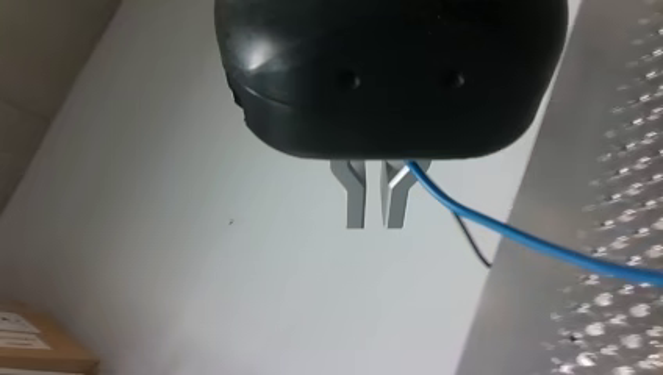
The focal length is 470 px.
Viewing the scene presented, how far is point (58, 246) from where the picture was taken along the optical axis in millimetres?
1716

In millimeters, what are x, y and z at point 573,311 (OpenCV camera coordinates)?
(153, 71, 310)

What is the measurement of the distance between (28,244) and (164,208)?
66.7 centimetres

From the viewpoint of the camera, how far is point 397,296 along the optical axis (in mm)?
1070

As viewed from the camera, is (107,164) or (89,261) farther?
(107,164)

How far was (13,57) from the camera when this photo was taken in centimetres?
185.7

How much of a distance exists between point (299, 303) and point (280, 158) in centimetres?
43.7

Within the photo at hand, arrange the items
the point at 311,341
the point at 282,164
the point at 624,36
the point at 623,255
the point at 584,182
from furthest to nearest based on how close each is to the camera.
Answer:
the point at 282,164, the point at 311,341, the point at 624,36, the point at 584,182, the point at 623,255

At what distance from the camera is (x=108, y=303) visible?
1492mm

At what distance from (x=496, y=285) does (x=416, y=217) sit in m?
0.78

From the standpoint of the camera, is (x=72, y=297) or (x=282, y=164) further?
(x=72, y=297)

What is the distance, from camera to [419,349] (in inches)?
39.66

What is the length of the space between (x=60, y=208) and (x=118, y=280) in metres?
0.50

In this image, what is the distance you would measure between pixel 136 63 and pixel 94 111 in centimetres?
26.3

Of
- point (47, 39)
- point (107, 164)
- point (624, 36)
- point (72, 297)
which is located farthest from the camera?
point (47, 39)

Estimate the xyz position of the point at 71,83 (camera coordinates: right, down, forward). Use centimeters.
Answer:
(-115.0, -51.5, 206.5)

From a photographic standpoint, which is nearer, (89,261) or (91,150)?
(89,261)

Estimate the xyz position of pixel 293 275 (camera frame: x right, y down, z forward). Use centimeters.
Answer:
(-11.3, 18.9, 122.2)

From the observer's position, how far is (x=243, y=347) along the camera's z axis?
1.22 metres

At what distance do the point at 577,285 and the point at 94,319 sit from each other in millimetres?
1522

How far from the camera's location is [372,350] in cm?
105.5

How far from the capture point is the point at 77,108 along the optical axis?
6.600 ft

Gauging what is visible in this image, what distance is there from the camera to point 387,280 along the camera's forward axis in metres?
1.09
